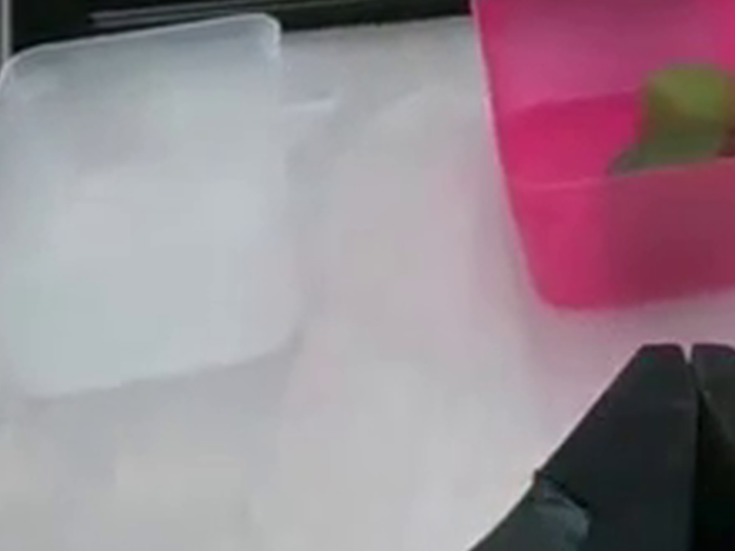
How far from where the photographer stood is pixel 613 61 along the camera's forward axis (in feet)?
1.730

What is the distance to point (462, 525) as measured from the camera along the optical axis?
361 mm

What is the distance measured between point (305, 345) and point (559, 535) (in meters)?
0.383

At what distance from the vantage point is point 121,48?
0.545 meters

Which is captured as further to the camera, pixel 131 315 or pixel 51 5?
pixel 51 5

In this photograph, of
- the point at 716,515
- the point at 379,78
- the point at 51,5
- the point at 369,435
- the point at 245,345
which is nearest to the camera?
the point at 716,515

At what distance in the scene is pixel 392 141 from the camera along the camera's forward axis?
0.558 m

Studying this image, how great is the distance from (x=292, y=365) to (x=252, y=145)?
0.158 meters

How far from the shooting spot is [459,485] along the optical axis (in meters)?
0.375

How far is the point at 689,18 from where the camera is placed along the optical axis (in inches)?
20.35

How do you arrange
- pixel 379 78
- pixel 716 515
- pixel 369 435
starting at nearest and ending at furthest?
pixel 716 515 < pixel 369 435 < pixel 379 78

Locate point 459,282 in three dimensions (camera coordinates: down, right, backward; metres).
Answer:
(0.003, 0.040, -0.460)

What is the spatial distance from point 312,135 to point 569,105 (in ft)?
0.449

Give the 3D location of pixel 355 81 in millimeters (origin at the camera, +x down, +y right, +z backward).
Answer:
(-109, -5, -617)

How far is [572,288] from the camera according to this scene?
419 millimetres

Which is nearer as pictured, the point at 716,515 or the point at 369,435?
the point at 716,515

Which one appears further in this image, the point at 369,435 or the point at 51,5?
the point at 51,5

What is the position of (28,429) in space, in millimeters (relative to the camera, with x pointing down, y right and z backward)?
(56, -123, -443)

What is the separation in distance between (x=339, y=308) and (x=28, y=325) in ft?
0.378

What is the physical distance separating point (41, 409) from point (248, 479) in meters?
0.099

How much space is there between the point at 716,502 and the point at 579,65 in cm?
46.7

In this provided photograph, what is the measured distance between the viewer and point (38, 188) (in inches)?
20.36

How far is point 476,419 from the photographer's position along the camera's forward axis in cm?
39.6
